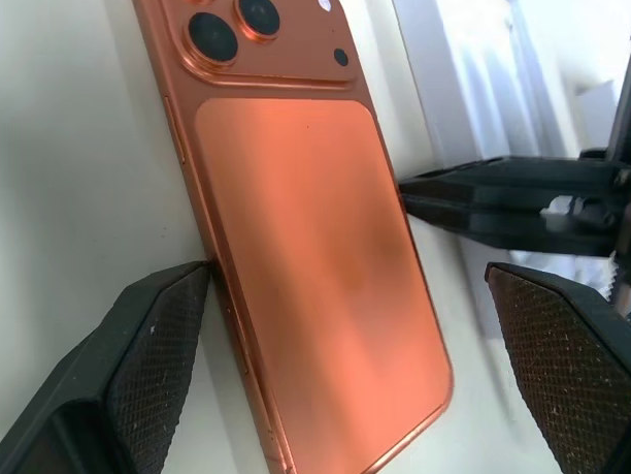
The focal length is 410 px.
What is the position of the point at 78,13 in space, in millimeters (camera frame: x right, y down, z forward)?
(-54, -51, 91)

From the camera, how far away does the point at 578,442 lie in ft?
0.22

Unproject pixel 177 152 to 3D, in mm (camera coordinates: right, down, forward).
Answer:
(-32, -20, 94)

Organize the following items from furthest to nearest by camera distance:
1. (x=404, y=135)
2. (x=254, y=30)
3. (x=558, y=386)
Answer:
(x=404, y=135), (x=254, y=30), (x=558, y=386)

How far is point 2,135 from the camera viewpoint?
7.8 centimetres

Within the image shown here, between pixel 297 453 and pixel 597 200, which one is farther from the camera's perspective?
pixel 597 200

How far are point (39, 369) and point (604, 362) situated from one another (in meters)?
0.10

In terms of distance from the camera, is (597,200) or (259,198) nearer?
(259,198)

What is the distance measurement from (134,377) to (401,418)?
0.256 feet

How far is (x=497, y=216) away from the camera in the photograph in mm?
133

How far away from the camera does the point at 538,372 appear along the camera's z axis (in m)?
0.08

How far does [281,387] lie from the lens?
9.0 centimetres

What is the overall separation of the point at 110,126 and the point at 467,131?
13.2 cm

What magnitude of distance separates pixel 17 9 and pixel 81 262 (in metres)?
0.06

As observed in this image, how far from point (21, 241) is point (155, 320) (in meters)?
0.03

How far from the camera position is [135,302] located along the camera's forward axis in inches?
2.73

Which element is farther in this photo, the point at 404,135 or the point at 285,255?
the point at 404,135

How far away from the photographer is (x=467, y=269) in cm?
17.4

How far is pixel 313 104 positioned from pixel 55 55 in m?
0.06

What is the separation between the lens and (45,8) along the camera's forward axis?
0.286 feet

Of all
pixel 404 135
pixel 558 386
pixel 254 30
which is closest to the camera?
pixel 558 386

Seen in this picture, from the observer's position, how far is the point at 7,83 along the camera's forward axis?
81 mm

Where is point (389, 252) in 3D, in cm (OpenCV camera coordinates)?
(2.2, 0.5, 12.4)
